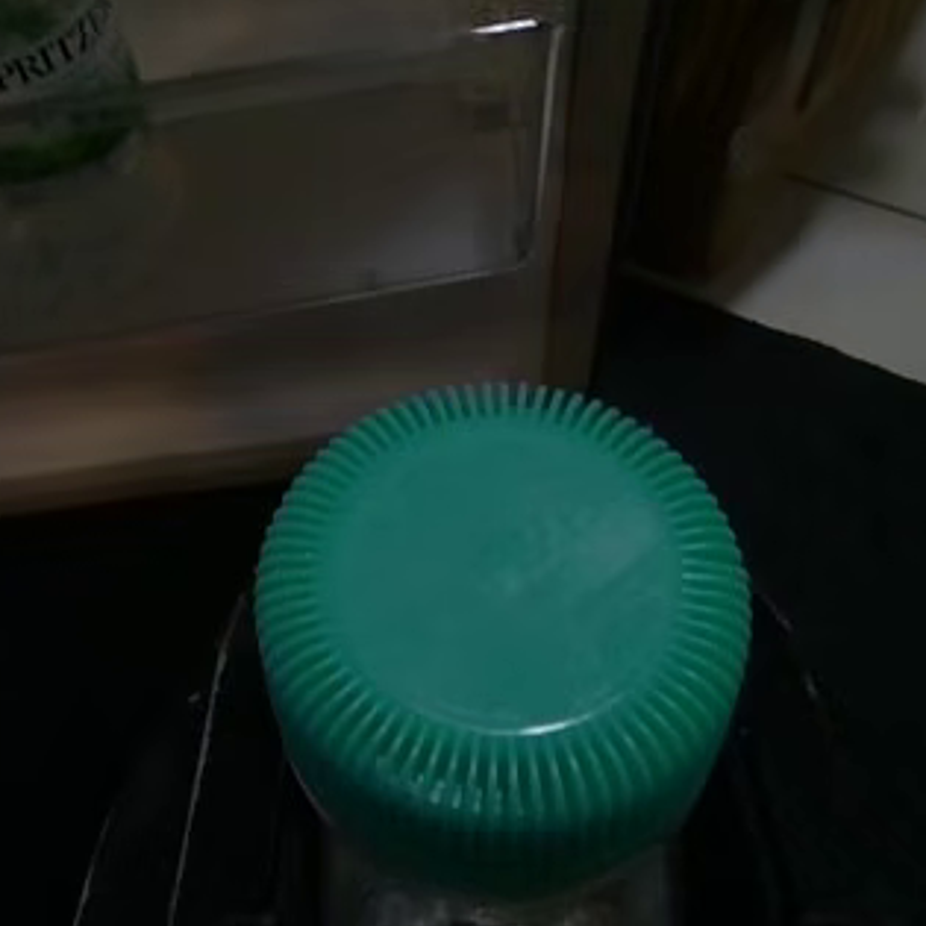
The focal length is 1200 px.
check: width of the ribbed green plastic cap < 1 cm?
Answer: no
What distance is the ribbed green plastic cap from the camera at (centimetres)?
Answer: roughly 7.2 cm
